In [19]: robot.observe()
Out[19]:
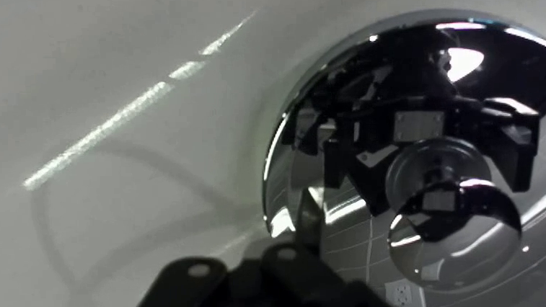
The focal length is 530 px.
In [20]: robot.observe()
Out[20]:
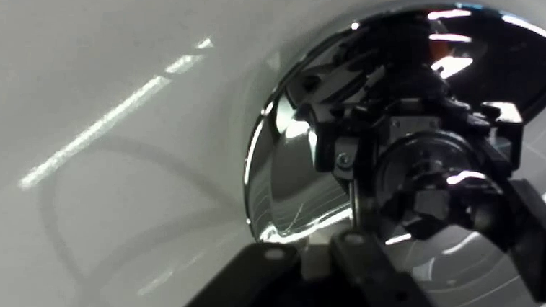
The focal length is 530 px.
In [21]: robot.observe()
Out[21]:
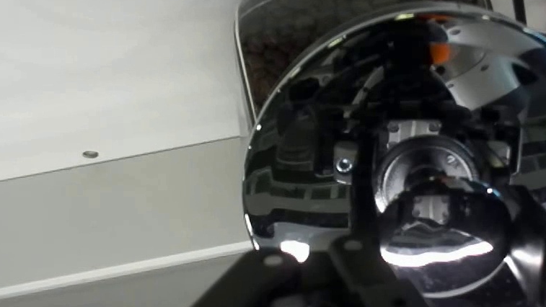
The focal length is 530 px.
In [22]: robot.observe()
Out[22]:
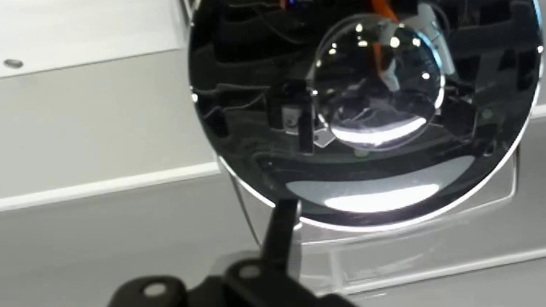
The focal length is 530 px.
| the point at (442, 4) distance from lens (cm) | 17 |
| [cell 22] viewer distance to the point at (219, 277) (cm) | 12 |
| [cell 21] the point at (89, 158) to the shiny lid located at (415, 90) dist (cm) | 37 |
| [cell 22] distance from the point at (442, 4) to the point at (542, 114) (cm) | 25 |
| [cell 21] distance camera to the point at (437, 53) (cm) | 17 |
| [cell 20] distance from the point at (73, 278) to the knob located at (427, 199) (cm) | 16 |
